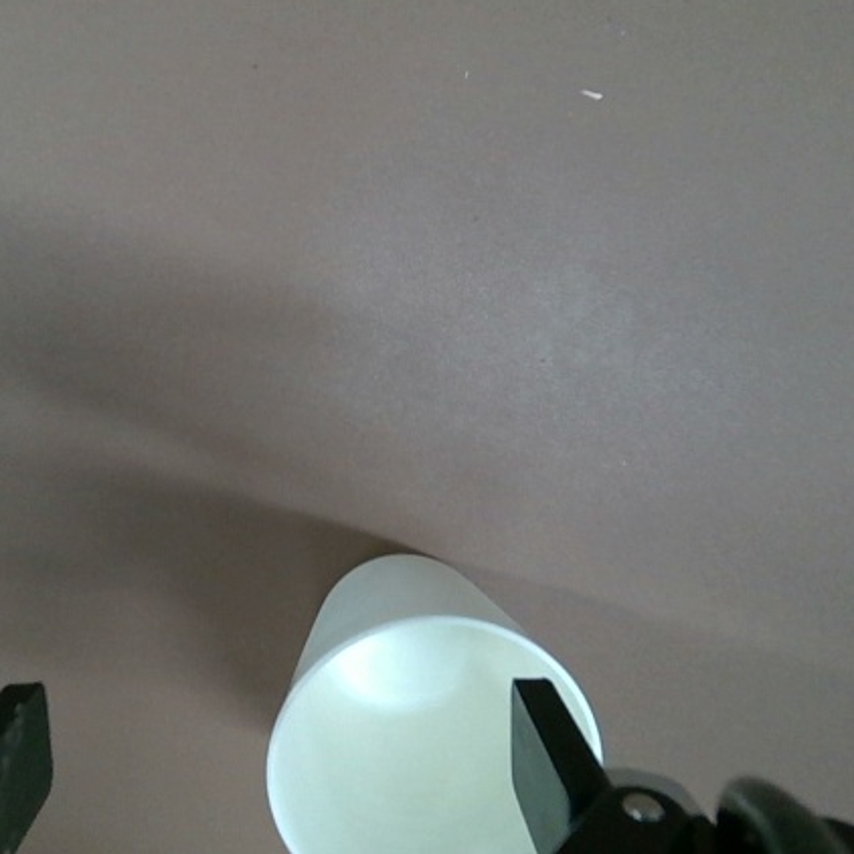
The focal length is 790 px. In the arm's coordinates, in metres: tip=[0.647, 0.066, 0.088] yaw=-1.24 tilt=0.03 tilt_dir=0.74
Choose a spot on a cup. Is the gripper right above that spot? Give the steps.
Cup: pixel (417, 729)
Going straight down, the gripper lands at: (297, 565)
Gap right in the image ≈ 0.037 m
Gap up in the image ≈ -0.049 m
Image right, in the arm's axes = (cos(yaw), sin(yaw)) = (cos(-1.24), sin(-1.24)) = (0.325, -0.946)
Image up, in the arm's axes = (-sin(yaw), cos(yaw)) = (0.946, 0.325)
Move = gap right × image right + gap up × image up = 0.037 × (0.325, -0.946) + (-0.049) × (0.946, 0.325) = (-0.034, -0.051) m
New position = tip + move = (0.647, 0.066) + (-0.034, -0.051) = (0.613, 0.015) m
Length of the move = √((-0.034)² + (-0.051)²) = 0.061 m
Lined up (within 0.02 m)? 0.061 ≥ 0.02, so no
